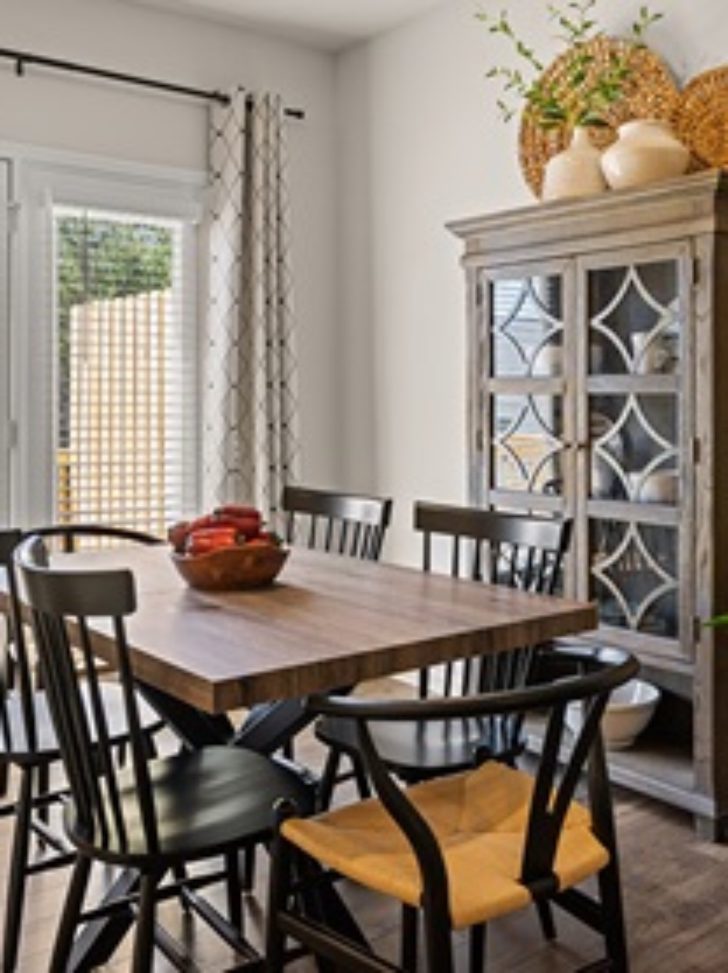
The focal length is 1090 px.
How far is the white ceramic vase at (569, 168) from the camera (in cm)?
327.3
